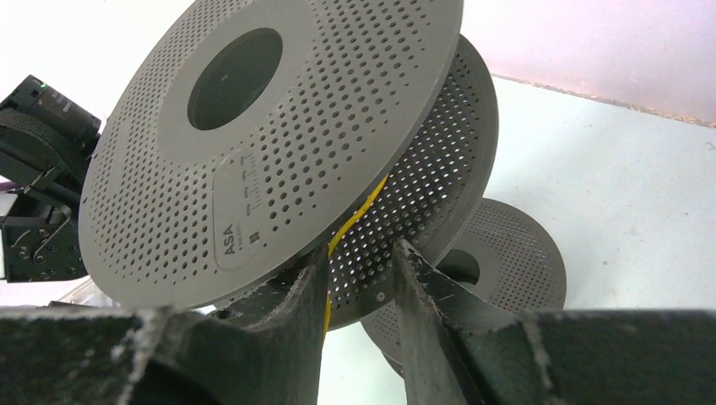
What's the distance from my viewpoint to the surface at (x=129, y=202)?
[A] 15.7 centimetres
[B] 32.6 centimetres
A
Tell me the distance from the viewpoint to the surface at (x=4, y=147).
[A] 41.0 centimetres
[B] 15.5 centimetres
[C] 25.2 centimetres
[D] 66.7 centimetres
C
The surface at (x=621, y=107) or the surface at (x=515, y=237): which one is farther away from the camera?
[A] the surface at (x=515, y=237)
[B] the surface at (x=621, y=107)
B
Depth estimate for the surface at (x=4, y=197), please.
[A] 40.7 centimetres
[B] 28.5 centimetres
B
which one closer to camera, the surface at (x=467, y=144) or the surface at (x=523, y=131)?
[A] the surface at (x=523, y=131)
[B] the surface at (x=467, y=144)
B
